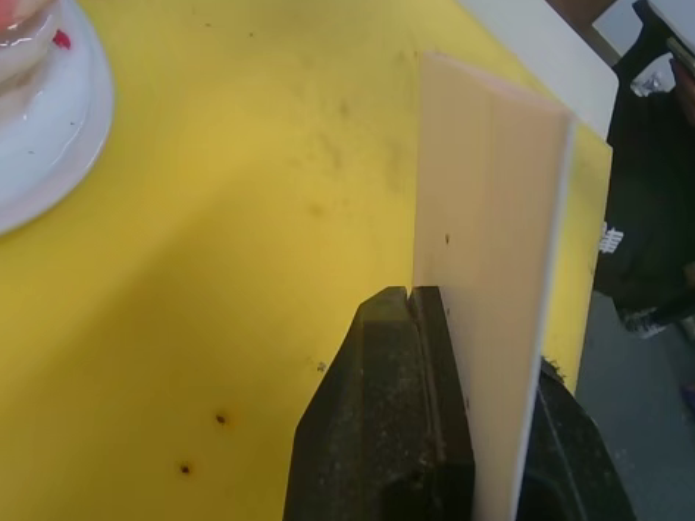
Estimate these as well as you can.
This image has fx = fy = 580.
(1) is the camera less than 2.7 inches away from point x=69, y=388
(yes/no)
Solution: no
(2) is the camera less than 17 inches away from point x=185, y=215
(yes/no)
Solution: yes
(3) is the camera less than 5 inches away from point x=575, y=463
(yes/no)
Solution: yes
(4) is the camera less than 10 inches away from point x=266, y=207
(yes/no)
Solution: yes
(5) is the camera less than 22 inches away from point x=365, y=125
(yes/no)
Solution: yes
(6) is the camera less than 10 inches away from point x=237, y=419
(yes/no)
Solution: yes
